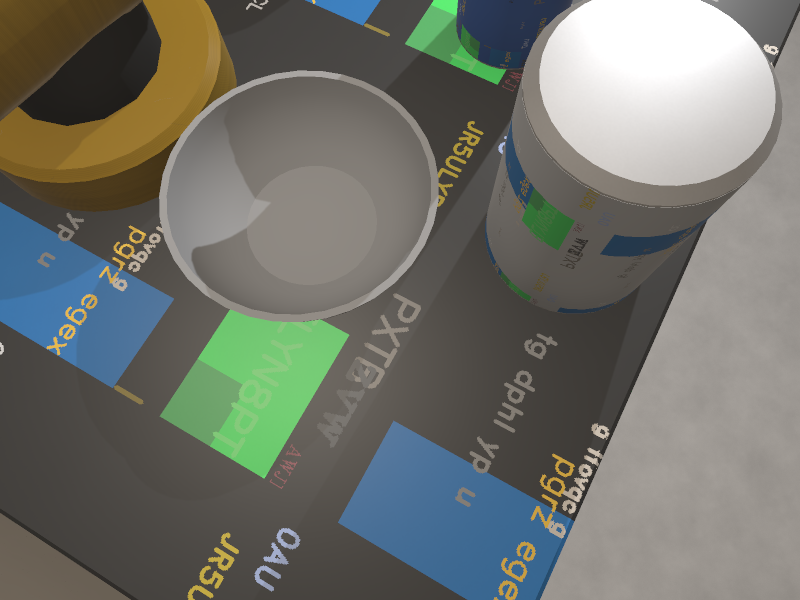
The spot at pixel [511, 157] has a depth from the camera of 20.6 centimetres.
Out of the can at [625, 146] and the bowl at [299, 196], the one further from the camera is the bowl.
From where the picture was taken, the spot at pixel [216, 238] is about 27.0 centimetres away.
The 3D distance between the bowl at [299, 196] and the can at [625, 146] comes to 15.8 centimetres.
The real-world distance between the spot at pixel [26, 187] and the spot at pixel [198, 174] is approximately 7.9 centimetres.
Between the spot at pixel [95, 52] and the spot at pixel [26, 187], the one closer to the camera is the spot at pixel [95, 52].
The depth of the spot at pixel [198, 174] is 26.8 centimetres.
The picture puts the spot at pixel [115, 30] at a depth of 24.1 centimetres.
